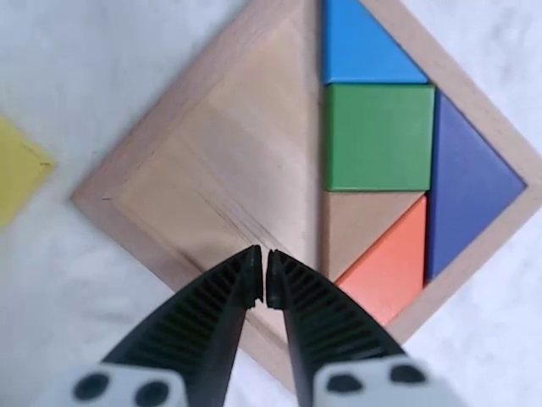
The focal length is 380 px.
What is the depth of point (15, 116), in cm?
12.7
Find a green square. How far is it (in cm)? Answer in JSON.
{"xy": [378, 136], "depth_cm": 12.7}
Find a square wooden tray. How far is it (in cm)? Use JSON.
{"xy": [212, 170], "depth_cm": 13.2}
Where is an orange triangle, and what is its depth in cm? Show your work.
Position in the image: (386, 267)
Opposite edges: (379, 239), (423, 283)
Size in pixels = sqrt((423 - 379)**2 + (283 - 239)**2) = 62 px
True size ~ 2.3 cm
Depth = focal length * true size / size in pixels = 380 * 2.3 / 62 = 14.1 cm
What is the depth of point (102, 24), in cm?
12.5
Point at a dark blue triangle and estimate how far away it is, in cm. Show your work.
Position in the image: (470, 182)
Opposite edges: (431, 186), (521, 193)
Size in pixels = sqrt((521 - 431)**2 + (193 - 186)**2) = 90 px
True size ~ 3.3 cm
Depth = focal length * true size / size in pixels = 380 * 3.3 / 90 = 13.9 cm
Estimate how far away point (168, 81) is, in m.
0.130
